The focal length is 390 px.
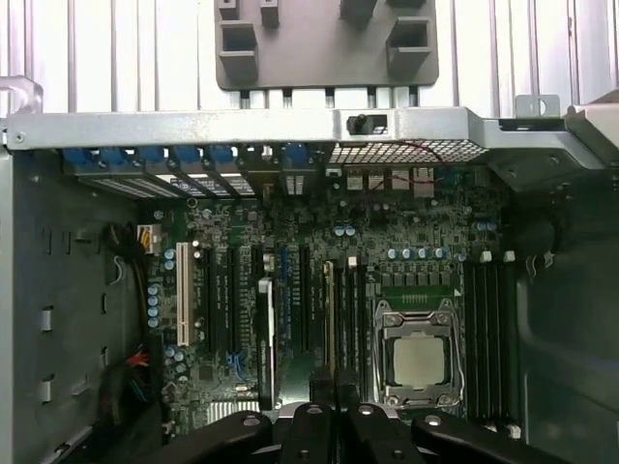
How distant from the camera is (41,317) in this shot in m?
0.204

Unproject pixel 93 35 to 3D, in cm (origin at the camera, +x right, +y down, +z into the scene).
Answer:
(-20.1, -19.0, 35.5)

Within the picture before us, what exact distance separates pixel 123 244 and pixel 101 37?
21.9 cm

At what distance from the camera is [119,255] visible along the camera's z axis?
0.272 meters

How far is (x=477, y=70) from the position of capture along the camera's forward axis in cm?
36.4

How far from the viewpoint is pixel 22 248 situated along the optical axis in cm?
19.0

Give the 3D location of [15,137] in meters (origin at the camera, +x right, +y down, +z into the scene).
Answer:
(-0.139, -0.048, 0.180)

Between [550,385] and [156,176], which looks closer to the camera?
[156,176]

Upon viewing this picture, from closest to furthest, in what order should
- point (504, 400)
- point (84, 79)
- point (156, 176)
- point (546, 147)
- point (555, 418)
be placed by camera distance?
point (546, 147) < point (156, 176) < point (555, 418) < point (504, 400) < point (84, 79)

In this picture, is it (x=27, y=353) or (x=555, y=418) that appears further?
(x=555, y=418)

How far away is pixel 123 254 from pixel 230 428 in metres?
0.204

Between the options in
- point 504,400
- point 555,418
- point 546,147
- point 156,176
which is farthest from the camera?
point 504,400

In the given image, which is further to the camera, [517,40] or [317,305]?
[517,40]

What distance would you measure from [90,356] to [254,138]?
0.186 metres

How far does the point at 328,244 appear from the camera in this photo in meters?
0.335

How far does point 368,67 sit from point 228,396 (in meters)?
0.321

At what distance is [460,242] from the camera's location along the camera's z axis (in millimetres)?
338

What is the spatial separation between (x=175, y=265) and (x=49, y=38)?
0.812 feet

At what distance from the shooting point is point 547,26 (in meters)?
0.368

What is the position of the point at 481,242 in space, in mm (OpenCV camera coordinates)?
(154, 4, 338)

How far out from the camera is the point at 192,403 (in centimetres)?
32.6

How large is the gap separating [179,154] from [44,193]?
76 millimetres

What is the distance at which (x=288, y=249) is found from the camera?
334mm
